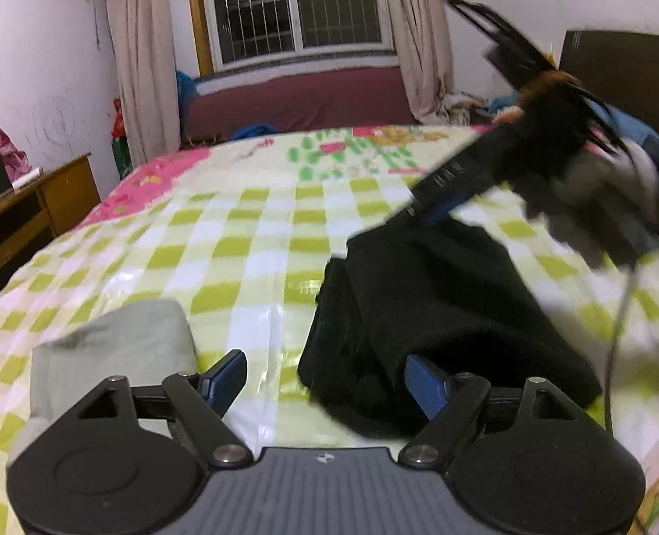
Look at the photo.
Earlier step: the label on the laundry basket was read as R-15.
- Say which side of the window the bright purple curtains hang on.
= The curtains are beige rather than bright purple, and they hang on both sides of the window.
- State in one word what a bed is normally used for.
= Sleeping
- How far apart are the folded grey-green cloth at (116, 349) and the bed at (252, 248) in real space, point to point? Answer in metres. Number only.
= 0.233
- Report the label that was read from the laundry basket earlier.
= The label on the laundry basket was R-15.
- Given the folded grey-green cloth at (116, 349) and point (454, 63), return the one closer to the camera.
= folded grey-green cloth at (116, 349)
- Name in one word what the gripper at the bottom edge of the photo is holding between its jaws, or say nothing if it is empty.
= Nothing
